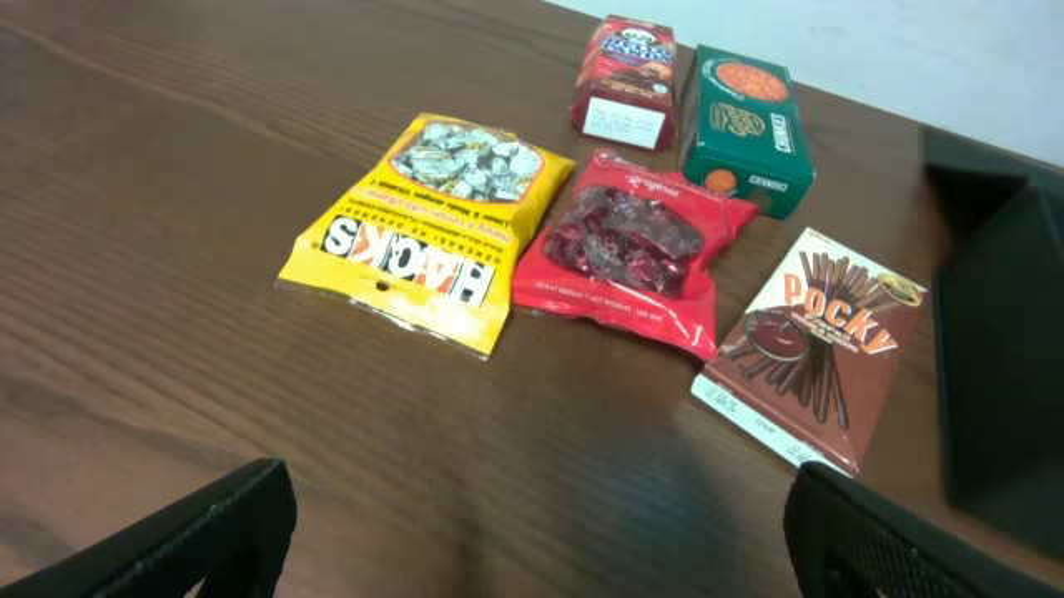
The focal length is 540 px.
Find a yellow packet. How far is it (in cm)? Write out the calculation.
Pixel: (411, 248)
Opposite edges: (351, 189), (516, 261)
Apparent span = sqrt((516 - 351)**2 + (261 - 189)**2) = 180 px
Real span ~ 9.8 cm
Depth = focal length * real span / apparent span = 540 * 9.8 / 180 = 29.4 cm
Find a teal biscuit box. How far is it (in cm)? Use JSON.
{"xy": [743, 147], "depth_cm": 34.9}
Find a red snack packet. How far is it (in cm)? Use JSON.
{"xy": [615, 264], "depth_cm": 27.6}
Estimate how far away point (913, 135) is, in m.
0.50
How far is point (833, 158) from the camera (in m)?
0.45
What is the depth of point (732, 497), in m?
0.23
